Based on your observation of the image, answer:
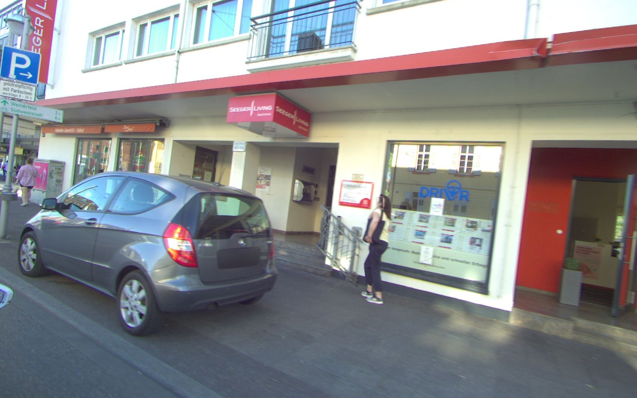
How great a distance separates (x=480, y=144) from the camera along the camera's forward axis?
549 cm

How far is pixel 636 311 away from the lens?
581 centimetres

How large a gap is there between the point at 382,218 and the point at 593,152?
4.46 m

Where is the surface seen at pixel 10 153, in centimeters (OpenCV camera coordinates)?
(-3430, -581, 3624)

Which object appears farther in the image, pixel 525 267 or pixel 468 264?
pixel 525 267

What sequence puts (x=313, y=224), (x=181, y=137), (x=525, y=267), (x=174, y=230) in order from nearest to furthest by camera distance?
(x=174, y=230) → (x=525, y=267) → (x=181, y=137) → (x=313, y=224)

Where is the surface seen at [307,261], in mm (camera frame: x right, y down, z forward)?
(-276, 1138, 7272)

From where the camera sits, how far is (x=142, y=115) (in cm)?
984

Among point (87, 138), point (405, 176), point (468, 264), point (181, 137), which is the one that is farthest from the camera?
point (87, 138)

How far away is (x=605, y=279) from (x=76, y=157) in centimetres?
1806

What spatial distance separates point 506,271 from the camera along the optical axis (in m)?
5.17

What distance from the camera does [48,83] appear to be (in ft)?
46.9

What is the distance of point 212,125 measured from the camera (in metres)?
8.78

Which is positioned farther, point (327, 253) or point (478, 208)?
point (478, 208)

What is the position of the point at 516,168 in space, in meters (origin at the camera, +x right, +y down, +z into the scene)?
(3.12, -0.60, 5.18)

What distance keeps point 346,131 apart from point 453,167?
5.83 meters

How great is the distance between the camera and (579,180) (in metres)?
6.39

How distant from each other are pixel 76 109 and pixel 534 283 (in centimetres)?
1325

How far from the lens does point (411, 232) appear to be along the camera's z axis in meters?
6.33

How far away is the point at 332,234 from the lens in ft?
22.3

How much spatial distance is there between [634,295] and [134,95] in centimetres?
1106

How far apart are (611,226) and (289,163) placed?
1192cm

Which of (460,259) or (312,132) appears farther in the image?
(312,132)
